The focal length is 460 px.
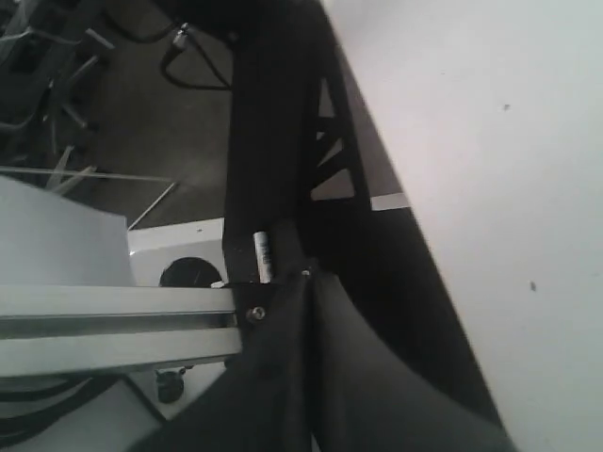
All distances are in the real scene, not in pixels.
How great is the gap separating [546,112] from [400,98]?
0.094 meters

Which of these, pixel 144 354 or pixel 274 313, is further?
pixel 144 354

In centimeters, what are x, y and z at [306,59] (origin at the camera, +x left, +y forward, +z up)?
(-0.5, 37.5, 11.8)

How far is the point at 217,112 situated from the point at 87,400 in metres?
1.652

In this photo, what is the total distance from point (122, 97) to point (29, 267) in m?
2.275

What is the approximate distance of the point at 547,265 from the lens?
9.10 inches

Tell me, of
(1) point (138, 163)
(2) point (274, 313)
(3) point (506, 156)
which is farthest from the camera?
(1) point (138, 163)

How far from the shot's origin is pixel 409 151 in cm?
30.0

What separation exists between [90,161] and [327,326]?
2.555 m

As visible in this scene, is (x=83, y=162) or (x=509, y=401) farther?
(x=83, y=162)

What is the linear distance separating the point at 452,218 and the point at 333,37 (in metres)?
0.190

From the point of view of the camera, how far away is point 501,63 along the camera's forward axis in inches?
10.64

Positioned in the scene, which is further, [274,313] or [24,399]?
[24,399]

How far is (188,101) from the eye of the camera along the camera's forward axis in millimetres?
1936

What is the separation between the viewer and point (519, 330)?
23.4cm

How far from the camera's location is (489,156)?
263mm

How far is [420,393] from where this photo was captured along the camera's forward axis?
6.8 cm

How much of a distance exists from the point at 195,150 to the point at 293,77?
1506 millimetres

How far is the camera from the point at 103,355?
8.42 inches

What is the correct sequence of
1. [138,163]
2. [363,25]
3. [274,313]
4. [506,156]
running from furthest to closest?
1. [138,163]
2. [363,25]
3. [506,156]
4. [274,313]

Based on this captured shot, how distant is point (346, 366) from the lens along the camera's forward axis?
0.250ft

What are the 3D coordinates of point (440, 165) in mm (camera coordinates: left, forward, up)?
(-85, 283, 25)

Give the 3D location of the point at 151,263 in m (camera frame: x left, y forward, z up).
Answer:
(0.199, 0.623, -0.077)
